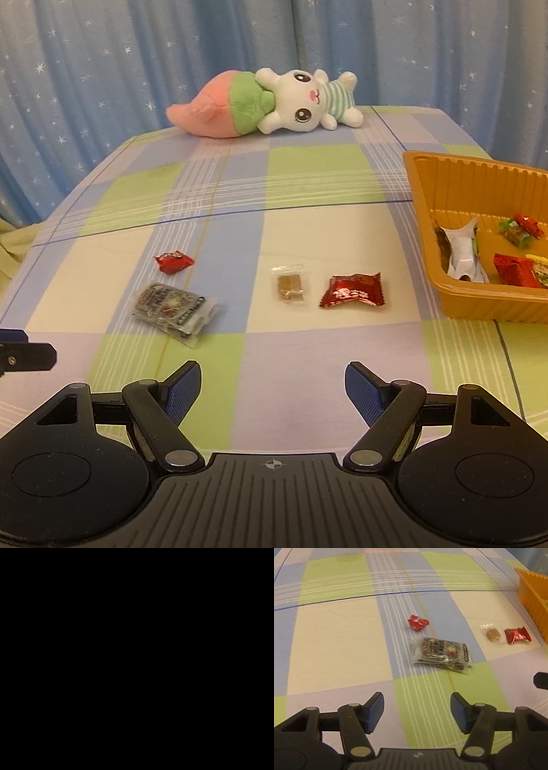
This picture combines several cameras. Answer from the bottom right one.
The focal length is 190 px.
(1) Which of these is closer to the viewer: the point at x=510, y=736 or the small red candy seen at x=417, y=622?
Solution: point at x=510, y=736
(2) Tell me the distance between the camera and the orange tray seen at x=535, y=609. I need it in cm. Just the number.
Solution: 34
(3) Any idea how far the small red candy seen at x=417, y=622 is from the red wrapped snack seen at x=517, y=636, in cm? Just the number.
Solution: 18
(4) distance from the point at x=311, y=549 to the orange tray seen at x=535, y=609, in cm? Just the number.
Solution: 59
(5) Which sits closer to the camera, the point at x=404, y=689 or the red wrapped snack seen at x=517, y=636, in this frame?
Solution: point at x=404, y=689
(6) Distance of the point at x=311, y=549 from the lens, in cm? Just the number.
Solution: 43
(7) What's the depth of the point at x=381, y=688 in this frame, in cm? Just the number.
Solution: 24
